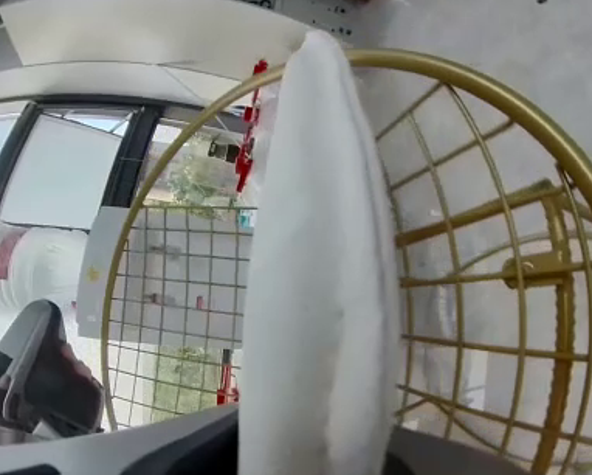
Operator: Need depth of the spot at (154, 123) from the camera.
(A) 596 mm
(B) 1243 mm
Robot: (B) 1243 mm
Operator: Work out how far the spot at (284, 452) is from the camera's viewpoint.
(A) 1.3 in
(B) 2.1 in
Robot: (B) 2.1 in
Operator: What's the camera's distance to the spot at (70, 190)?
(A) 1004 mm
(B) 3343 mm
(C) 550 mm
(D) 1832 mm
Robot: (A) 1004 mm
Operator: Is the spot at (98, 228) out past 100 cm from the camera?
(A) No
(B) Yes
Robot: (A) No
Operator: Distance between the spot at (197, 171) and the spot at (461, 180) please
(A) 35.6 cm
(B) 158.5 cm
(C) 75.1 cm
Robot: (B) 158.5 cm
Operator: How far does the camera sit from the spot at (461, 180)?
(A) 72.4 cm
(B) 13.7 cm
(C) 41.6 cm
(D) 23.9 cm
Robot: (D) 23.9 cm
